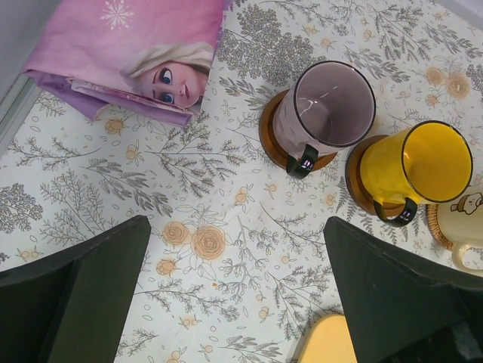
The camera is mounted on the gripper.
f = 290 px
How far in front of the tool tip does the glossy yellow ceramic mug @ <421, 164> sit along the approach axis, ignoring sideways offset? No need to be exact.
~7 inches
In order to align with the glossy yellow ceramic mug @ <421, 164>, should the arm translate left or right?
right
